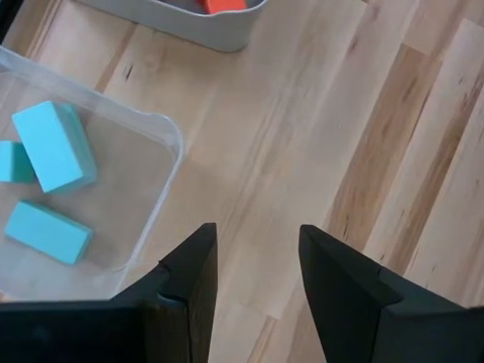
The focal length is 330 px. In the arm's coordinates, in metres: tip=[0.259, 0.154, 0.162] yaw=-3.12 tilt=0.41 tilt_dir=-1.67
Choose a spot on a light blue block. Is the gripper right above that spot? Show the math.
Light blue block: pixel (44, 230)
Going straight down, the gripper lands at: (240, 219)
Gap right in the picture ≈ -0.155 m
Gap up in the picture ≈ -0.008 m
Picture right, in the arm's axes = (cos(yaw), sin(yaw)) = (cos(-3.12), sin(-3.12)) = (-1.000, -0.022)
Picture up, in the arm's axes = (-sin(yaw), cos(yaw)) = (0.022, -1.000)
Move = gap right × picture right + gap up × picture up = -0.155 × (-1.000, -0.022) + (-0.008) × (0.022, -1.000) = (0.155, 0.011) m
Goal = tip + move = (0.259, 0.154) + (0.155, 0.011) = (0.414, 0.165) m
Length of the move = √(0.155² + 0.011²) = 0.155 m
Lined up (within 0.02 m)? 0.155 ≥ 0.02, so no
